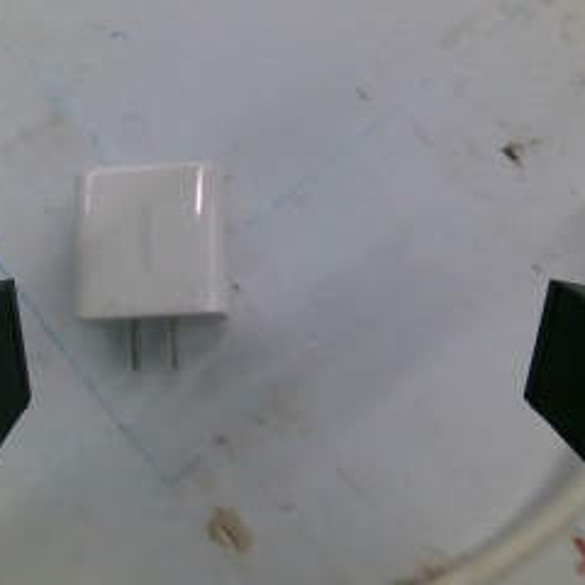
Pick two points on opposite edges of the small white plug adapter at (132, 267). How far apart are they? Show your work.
Actual span: about 4.4 cm
Edges: (79, 270), (225, 262)
Span in the image = sqrt((225 - 79)^2 + (270 - 262)^2) = 146 px
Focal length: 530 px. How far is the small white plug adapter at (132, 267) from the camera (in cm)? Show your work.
Distance from the camera = focal length * actual span / span in the image = 530 * 4.4 / 146 = 16.0 cm
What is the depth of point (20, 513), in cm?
17.3
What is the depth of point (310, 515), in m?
0.170
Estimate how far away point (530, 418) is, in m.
0.174
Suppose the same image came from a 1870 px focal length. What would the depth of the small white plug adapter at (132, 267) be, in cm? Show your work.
Distance from the camera = focal length * actual span / span in the image = 1870 * 4.4 / 146 = 56.4 cm
